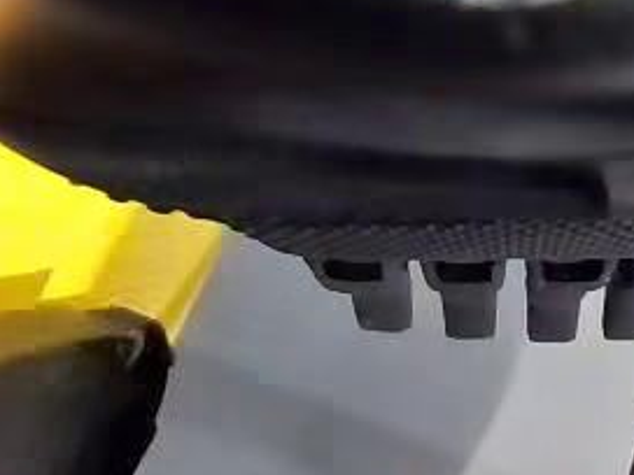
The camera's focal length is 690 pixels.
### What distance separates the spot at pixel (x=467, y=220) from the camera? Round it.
about 7 cm

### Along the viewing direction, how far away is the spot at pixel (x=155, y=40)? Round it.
about 5 cm

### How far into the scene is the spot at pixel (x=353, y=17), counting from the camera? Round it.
about 5 cm

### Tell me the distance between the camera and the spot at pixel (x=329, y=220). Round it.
about 8 cm

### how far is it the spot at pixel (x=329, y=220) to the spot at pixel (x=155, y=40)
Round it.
about 3 cm

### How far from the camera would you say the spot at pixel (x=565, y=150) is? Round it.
about 5 cm

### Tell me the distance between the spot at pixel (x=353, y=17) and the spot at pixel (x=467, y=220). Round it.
about 3 cm

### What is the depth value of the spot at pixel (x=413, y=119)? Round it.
about 5 cm

